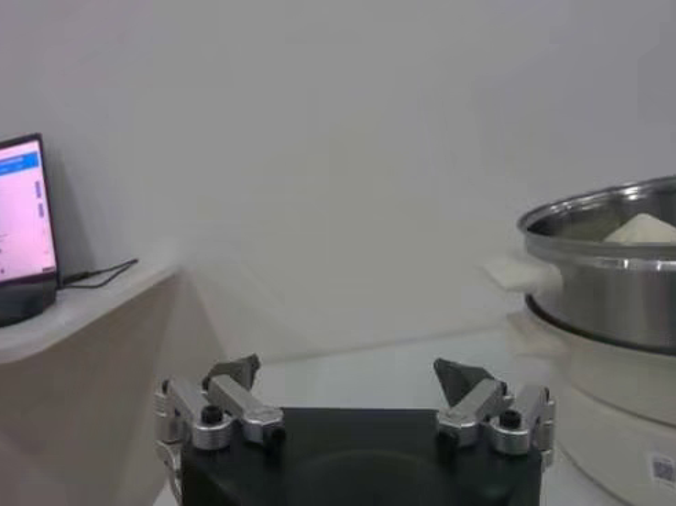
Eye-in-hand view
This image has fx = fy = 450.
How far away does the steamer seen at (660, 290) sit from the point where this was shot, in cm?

It's 28.6 centimeters away.

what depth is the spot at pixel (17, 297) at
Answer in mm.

Close to 544 millimeters.

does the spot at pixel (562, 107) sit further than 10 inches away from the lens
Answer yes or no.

yes

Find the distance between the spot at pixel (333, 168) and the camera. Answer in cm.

Approximately 70.1 centimeters.

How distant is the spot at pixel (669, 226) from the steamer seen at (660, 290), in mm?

Close to 193 millimeters.

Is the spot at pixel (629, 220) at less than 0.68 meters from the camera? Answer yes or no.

yes

